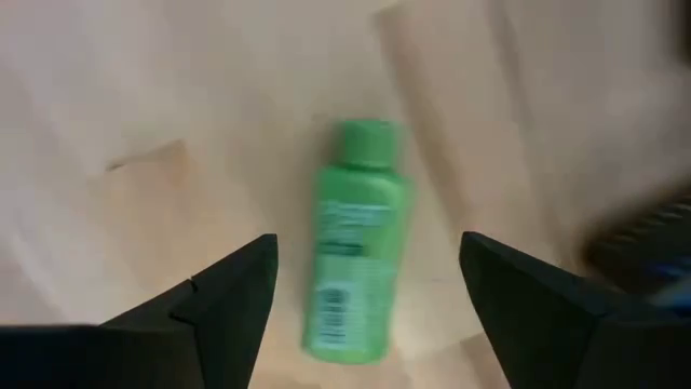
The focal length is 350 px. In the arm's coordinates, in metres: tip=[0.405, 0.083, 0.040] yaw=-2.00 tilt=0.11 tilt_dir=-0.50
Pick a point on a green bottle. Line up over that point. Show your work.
Green bottle: at (363, 192)
Spot straight below the gripper: (371, 230)
Offset right in the picture ≈ -0.003 m
Offset up in the picture ≈ 0.014 m
Picture right, in the arm's axes = (cos(yaw), sin(yaw)) = (cos(-2.00), sin(-2.00)) = (-0.416, -0.909)
Picture up, in the arm's axes = (-sin(yaw), cos(yaw)) = (0.909, -0.416)
Move = offset right × picture right + offset up × picture up = -0.003 × (-0.416, -0.909) + 0.014 × (0.909, -0.416) = (0.014, -0.003) m
Goal = tip + move = (0.405, 0.083) + (0.014, -0.003) = (0.419, 0.080) m
Length of the move = √(0.014² + (-0.003)²) = 0.014 m
Lined up to begin with (within 0.02 m)? 0.014 < 0.02, so yes
